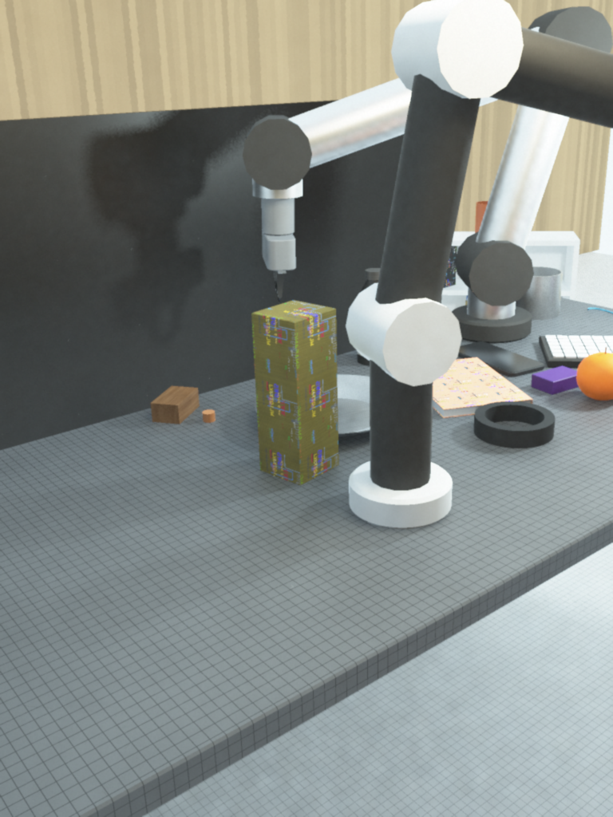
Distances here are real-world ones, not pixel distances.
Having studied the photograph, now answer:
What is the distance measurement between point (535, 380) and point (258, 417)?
47.2cm

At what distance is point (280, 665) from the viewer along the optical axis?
2.279 ft

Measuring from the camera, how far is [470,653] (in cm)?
206.3

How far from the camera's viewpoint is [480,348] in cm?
142.3

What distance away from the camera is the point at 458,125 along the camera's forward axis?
2.547 ft

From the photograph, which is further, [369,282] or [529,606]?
[529,606]

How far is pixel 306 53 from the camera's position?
4.41 metres

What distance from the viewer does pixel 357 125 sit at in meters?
1.35

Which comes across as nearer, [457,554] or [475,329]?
[457,554]

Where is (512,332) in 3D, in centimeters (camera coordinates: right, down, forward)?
(35.5, -13.1, 146.6)

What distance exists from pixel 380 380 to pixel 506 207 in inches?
27.01

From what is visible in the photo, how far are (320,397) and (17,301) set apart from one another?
25.97 inches

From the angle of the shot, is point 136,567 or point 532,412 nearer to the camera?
point 136,567

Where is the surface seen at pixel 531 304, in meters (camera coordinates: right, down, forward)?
(0.420, -0.194, 1.590)

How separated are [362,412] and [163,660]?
0.56 m

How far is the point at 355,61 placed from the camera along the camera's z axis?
4.61 metres

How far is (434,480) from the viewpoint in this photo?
91.7 centimetres
